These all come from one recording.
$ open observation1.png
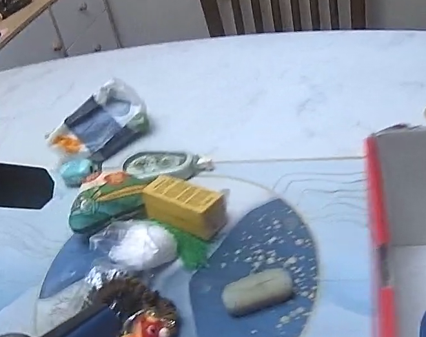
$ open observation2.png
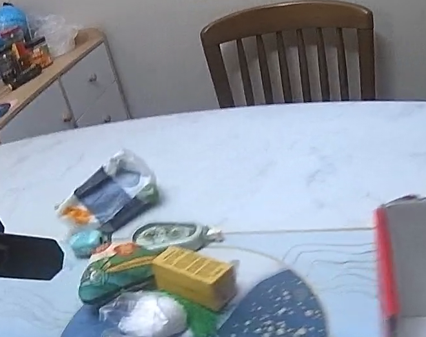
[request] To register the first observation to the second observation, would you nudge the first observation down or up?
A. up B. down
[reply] B. down
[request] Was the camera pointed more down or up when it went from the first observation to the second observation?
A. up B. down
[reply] A. up
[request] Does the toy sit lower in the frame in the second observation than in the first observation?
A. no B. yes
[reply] B. yes
